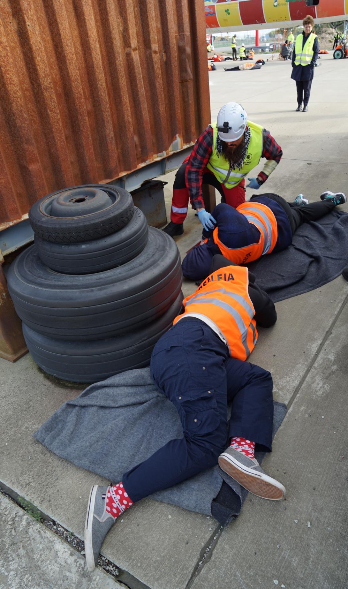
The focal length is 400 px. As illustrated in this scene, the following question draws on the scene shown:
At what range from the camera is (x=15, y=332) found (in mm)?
2895

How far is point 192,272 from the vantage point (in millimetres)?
3572

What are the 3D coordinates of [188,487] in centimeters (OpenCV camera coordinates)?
(7, 92, 192)

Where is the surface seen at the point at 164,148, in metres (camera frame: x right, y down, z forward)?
(-0.09, -1.42, 3.93)

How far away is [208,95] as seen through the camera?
426 centimetres

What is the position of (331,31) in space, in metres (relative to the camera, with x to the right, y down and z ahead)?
(15.56, -25.93, 39.84)

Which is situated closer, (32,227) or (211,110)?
(32,227)

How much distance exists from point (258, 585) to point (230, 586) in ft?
0.35

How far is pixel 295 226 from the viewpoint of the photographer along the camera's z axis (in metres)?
4.12

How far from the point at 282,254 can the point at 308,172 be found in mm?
2414

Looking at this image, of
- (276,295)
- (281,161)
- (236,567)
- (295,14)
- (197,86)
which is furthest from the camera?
(295,14)

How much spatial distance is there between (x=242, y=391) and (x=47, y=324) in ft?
3.86

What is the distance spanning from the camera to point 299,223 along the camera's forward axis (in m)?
4.25

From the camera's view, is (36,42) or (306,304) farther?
(306,304)

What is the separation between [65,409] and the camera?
238cm

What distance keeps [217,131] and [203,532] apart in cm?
312

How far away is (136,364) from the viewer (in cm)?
257

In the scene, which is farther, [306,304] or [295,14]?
[295,14]

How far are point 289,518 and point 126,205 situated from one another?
1.86m

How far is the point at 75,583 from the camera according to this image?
5.37ft

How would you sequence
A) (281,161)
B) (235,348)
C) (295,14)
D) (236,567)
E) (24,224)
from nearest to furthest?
(236,567) < (235,348) < (24,224) < (281,161) < (295,14)

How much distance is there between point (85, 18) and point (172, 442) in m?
2.87

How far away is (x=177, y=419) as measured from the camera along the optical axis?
2271 mm
